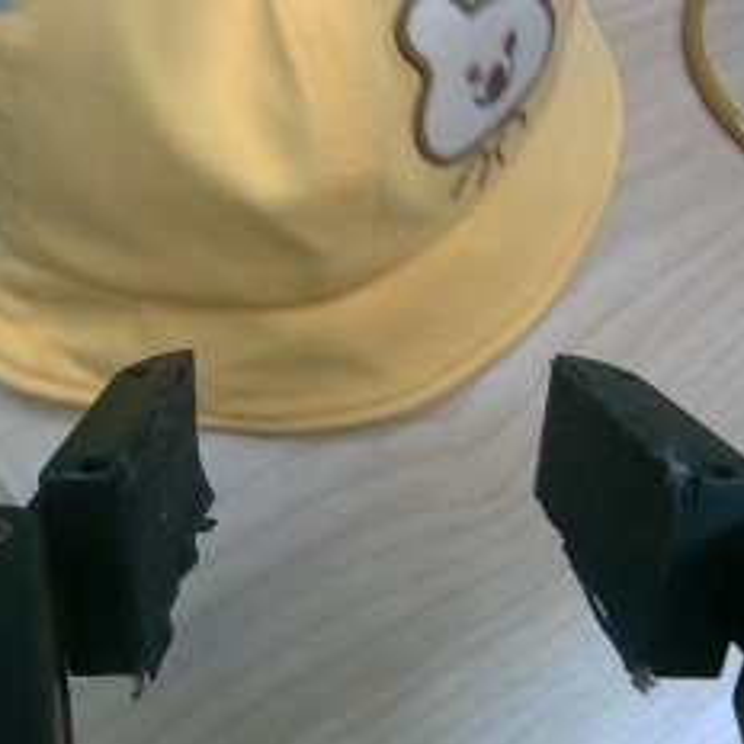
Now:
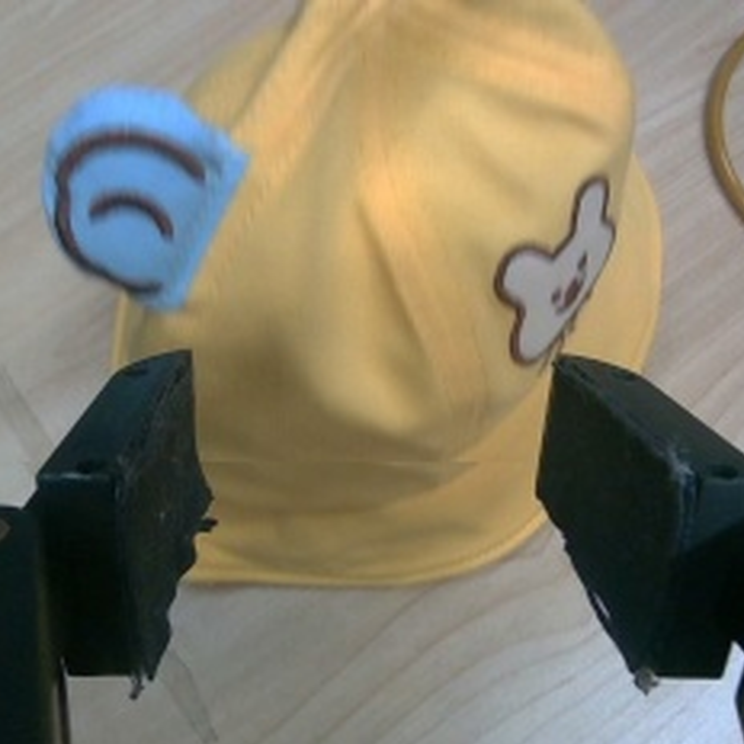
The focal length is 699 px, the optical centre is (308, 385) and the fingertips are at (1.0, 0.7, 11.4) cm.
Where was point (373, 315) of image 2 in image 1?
[246, 48]
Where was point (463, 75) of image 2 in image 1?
out of view
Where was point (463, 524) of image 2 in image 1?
[359, 361]
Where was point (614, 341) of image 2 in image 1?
[557, 210]
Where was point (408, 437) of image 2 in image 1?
[284, 217]
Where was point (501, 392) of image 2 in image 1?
[405, 194]
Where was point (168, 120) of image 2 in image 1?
out of view
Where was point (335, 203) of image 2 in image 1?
out of view
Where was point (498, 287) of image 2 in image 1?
[400, 33]
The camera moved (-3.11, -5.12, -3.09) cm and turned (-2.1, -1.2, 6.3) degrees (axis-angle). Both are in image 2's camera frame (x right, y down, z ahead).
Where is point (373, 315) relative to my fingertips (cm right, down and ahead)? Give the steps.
Same point in image 1: (246, 48)
Lens distortion: small
Without the rotation = (246, 48) rotated by (2.1, 1.2, -6.3) degrees = (221, 25)
Parallax in y = 25 - 315 = -290 px
Pixels from centre = 25 - 385 = -360 px
Depth = (focal length * move down - pixels from centre * move ahead) / parallax = (699 * (-5.12) - (-360) * (-3.09)) / (-290) = (-3578.88 - 1112.4) / (-290) = -4691.28 / (-290) = 16.2 cm
Right of the camera = (x - centre x) * depth / focal length = (373 - 308) * 16.2 / 699 = 1.5 cm
Down from the camera = (y - centre y) * depth / focal length = (315 - 385) * 16.2 / 699 = -1.6 cm
From the fingertips = (right, down, depth) - fingertips = (1.5, -1.6, 16.2) - (1.0, 0.7, 11.4) = (0.5, -2.3, 4.8) cm
If I closed now, would that point be between the fingertips? no
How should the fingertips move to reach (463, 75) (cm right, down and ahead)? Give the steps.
Same point in image 1: out of view, so can't triangulate
Depth: about 16.0 cm
Right of the camera = (x - centre x) * depth / focal length = (463 - 308) * 16.0 / 699 = 3.5 cm
Down from the camera = (y - centre y) * depth / focal length = (75 - 385) * 16.0 / 699 = -7.1 cm
From the fingertips = (right, down, depth) - fingertips = (3.5, -7.1, 16.0) - (1.0, 0.7, 11.4) = (2.5, -7.8, 4.6) cm
If I closed now, would that point be between the fingertips? no
